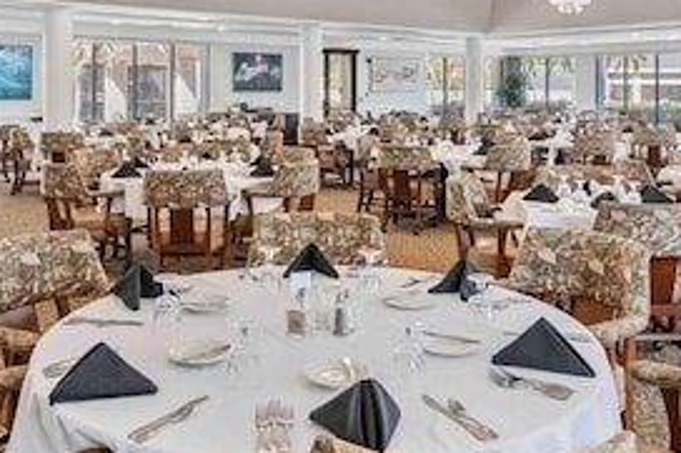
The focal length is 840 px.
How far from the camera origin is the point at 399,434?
1961 millimetres

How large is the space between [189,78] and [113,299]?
1853 cm

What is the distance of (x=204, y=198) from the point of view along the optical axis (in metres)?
6.03

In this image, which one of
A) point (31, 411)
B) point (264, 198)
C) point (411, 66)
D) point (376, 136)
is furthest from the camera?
point (411, 66)

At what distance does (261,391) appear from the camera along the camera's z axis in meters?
2.17

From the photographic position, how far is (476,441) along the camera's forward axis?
1.93 m

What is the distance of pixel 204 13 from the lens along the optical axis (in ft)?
43.8

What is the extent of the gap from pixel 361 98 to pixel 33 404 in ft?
71.7

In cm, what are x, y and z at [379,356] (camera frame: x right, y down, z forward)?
(11, 36, 245)

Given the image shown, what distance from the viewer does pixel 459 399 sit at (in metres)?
2.15

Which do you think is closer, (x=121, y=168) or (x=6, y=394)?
(x=6, y=394)

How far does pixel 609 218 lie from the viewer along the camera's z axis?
4.61 meters

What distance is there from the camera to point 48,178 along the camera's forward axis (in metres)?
6.60

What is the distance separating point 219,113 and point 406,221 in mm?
9896

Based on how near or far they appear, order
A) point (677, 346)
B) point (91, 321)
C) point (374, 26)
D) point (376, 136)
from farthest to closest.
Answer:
point (374, 26)
point (376, 136)
point (677, 346)
point (91, 321)

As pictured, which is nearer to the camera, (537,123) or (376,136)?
(376,136)

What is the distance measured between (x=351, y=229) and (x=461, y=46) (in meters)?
19.4

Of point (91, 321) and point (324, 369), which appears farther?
point (91, 321)

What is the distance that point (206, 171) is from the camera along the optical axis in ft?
19.9

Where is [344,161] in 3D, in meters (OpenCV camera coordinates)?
(0.04, -1.05, 13.16)

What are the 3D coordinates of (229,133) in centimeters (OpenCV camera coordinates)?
(-192, -161, 1414)

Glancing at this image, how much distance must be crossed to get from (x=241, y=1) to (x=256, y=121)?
16.4ft

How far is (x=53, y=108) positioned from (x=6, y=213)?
9.76ft
